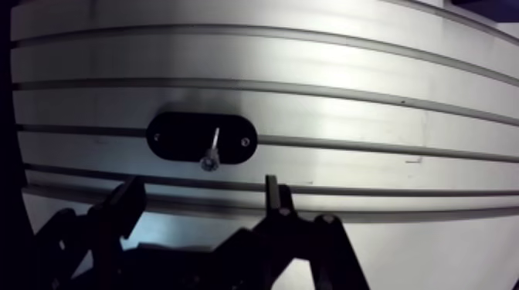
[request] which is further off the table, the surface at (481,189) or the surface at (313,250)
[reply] surface at (313,250)
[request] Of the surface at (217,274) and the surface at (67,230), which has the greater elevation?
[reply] surface at (217,274)
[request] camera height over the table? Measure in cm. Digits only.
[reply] 26.6
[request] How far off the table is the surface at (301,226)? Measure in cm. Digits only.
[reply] 16.1
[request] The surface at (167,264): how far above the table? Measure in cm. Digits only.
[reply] 19.0
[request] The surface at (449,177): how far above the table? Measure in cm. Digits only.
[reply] 0.0
